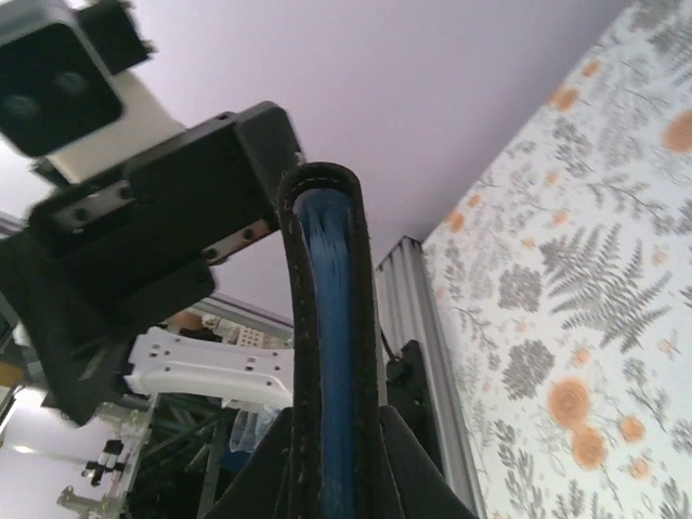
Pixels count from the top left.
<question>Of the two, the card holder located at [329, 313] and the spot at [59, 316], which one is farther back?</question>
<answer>spot at [59, 316]</answer>
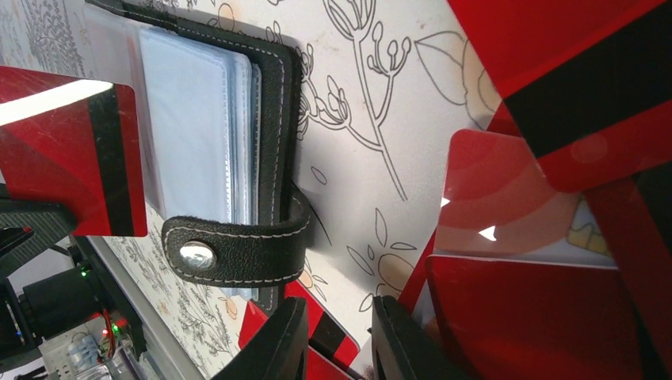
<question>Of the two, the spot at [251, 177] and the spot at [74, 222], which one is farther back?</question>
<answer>spot at [74, 222]</answer>
